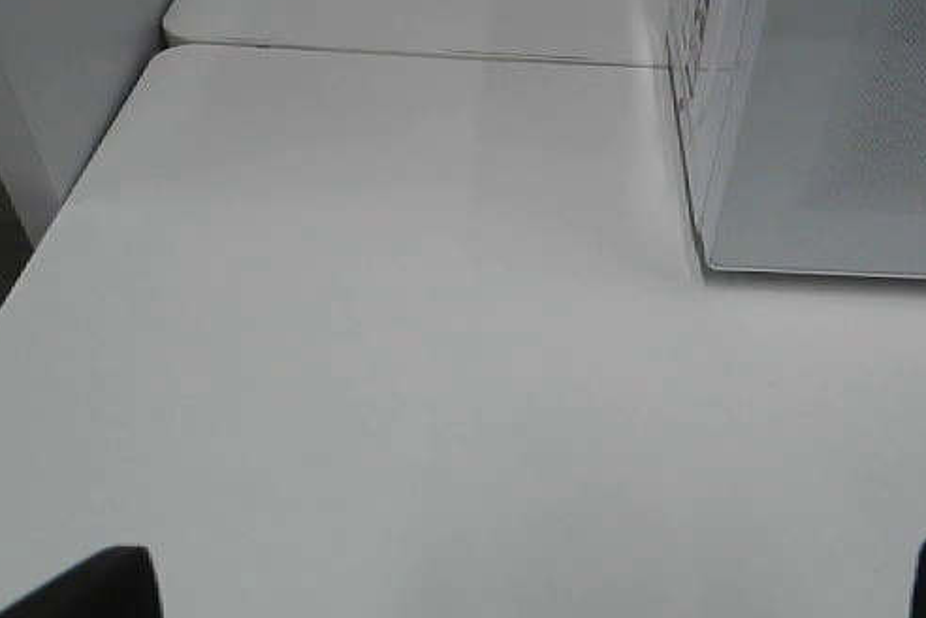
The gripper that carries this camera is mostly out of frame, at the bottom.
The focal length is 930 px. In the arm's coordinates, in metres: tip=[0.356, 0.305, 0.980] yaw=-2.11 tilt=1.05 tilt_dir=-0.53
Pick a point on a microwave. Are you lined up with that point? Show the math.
Microwave: pixel (900, 115)
Spot straight below the gripper: below the image
Error right in the image ≈ 0.179 m
Error up in the image ≈ 0.333 m
Image right, in the arm's axes = (cos(yaw), sin(yaw)) = (cos(-2.11), sin(-2.11)) = (-0.513, -0.858)
Image up, in the arm's axes = (-sin(yaw), cos(yaw)) = (0.858, -0.513)
Move = error right × image right + error up × image up = 0.179 × (-0.513, -0.858) + 0.333 × (0.858, -0.513) = (0.194, -0.324) m
Goal = tip + move = (0.356, 0.305) + (0.194, -0.324) = (0.550, -0.019) m
Distance to move = √(0.194² + (-0.324)²) = 0.378 m
Lined up (within 0.02 m)? 0.378 ≥ 0.02, so no
